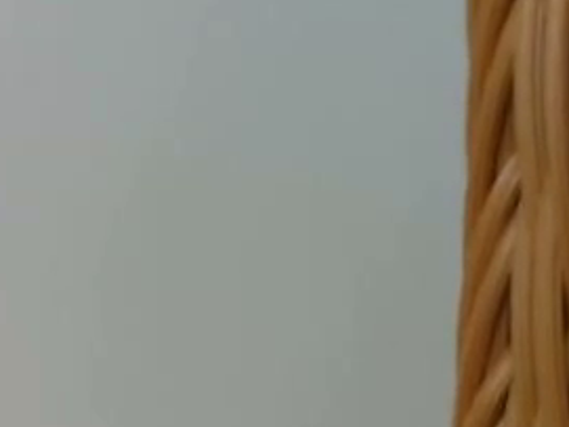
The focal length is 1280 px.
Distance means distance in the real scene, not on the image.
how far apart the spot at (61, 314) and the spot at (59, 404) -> Straight-line distance, the spot at (61, 314) to the spot at (59, 404): 1.8 centimeters.
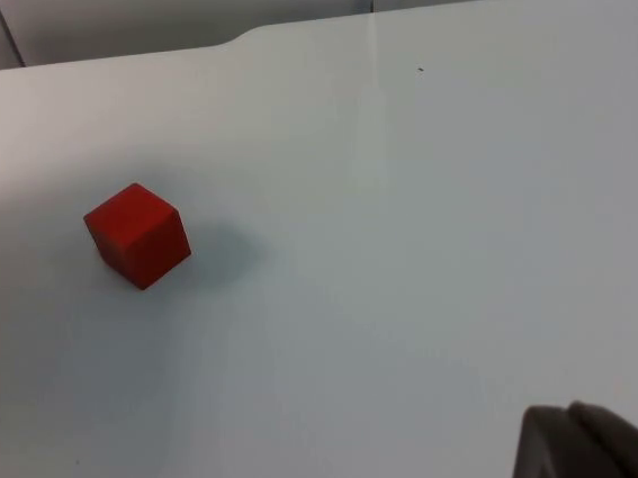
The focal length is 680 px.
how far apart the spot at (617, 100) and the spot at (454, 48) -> Straight-line distance, the spot at (617, 100) to the spot at (454, 48): 16.5 centimeters.
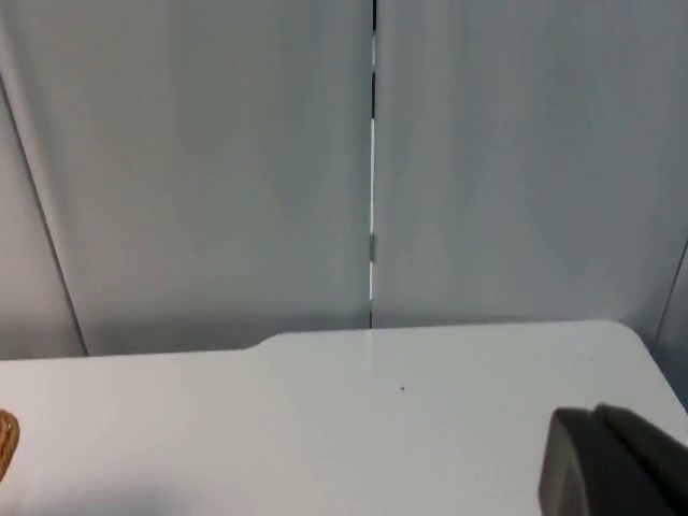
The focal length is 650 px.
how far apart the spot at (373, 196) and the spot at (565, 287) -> Straight-line distance, the spot at (373, 196) to the spot at (565, 287): 29.4 centimeters.
